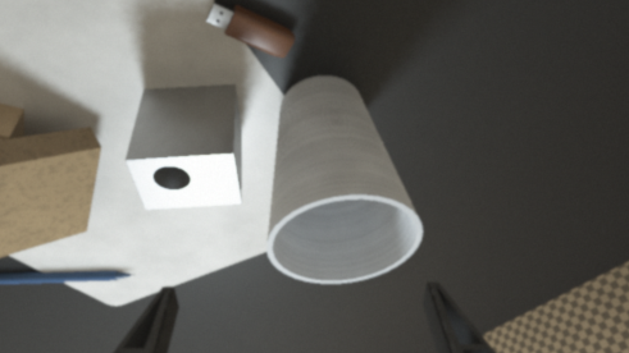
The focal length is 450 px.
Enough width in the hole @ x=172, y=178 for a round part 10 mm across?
yes
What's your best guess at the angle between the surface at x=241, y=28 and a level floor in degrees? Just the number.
0
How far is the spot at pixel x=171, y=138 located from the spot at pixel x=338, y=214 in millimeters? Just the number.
117
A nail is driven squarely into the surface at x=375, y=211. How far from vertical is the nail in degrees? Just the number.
83
